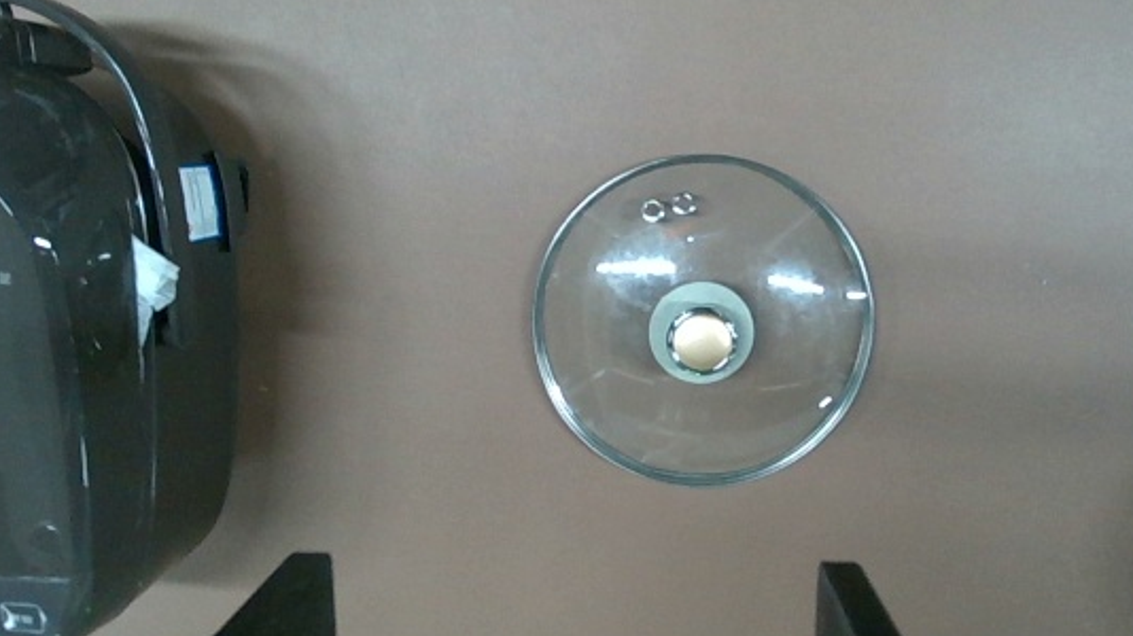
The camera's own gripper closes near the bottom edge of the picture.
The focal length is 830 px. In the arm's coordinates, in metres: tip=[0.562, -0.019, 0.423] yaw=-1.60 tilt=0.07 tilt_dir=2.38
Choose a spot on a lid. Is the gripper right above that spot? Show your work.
Lid: pixel (703, 308)
Spot straight below the gripper: (641, 299)
Offset right in the picture ≈ 0.042 m
Offset up in the picture ≈ 0.000 m
Picture right, in the arm's axes = (cos(yaw), sin(yaw)) = (cos(-1.60), sin(-1.60)) = (-0.029, -1.000)
Picture up, in the arm's axes = (-sin(yaw), cos(yaw)) = (1.000, -0.029)
Move = offset right * picture right + offset up * picture up = 0.042 * (-0.029, -1.000) + 0.000 * (1.000, -0.029) = (-0.001, -0.042) m
Goal = tip + move = (0.562, -0.019) + (-0.001, -0.042) = (0.561, -0.061) m
Distance to move = sqrt((-0.001)^2 + (-0.042)^2) = 0.042 m
Lined up (within 0.02 m)? 0.042 >= 0.02, so no
